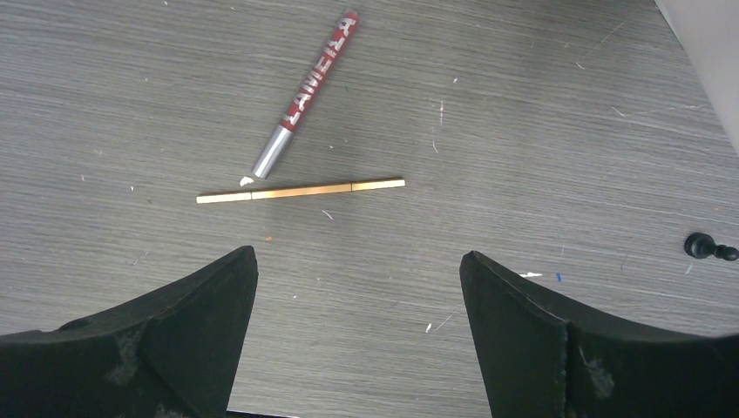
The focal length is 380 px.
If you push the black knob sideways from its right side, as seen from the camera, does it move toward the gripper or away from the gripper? toward the gripper
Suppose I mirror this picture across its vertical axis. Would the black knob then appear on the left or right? left
